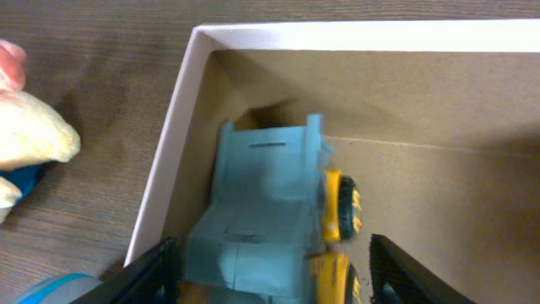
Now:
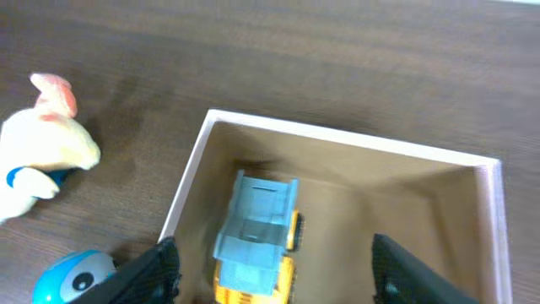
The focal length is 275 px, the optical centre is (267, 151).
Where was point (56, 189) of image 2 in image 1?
[17, 193]
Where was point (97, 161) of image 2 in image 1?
[76, 150]
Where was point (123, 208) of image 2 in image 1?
[114, 207]
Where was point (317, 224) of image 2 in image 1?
[392, 208]
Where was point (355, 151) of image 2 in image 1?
[491, 70]
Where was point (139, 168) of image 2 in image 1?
[130, 152]
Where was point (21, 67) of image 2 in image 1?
out of view
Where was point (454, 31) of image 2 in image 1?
out of view
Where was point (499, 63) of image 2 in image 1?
out of view
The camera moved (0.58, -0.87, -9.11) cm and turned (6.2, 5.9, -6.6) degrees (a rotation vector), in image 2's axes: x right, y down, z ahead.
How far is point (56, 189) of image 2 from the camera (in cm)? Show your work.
In image 1: (17, 193)
Lens distortion: small
Corrected for the turn = (17, 193) rotated by (-6.2, -5.9, 6.6) degrees = (-51, 196)
Shift in x = -51 - 56 = -107 px
Pixels from centre = -51 - 267 = -318 px
Depth = (focal length * move right - pixels from centre * move ahead) / shift = (275 * 0.58 - (-318) * (-9.11)) / (-107) = (159.5 - 2896.98) / (-107) = -2737.48 / (-107) = 25.6 cm
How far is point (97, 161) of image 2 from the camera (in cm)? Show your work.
In image 1: (76, 150)
Lens distortion: small
Corrected for the turn = (76, 150) rotated by (-6.2, -5.9, 6.6) degrees = (30, 155)
Shift in x = 30 - 97 = -67 px
Pixels from centre = 30 - 267 = -237 px
Depth = (focal length * move right - pixels from centre * move ahead) / shift = (275 * 0.58 - (-237) * (-9.11)) / (-67) = (159.5 - 2159.07) / (-67) = -1999.57 / (-67) = 29.8 cm
